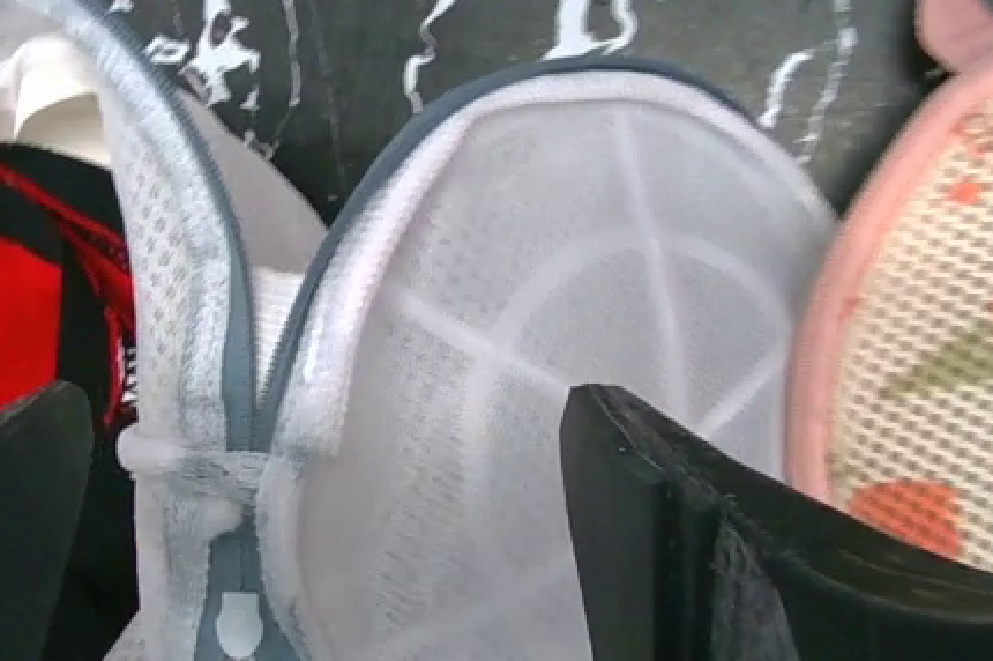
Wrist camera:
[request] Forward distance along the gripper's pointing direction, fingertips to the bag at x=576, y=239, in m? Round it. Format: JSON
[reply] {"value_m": 0.05}
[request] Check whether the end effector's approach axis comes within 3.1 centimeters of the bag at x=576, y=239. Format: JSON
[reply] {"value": false}
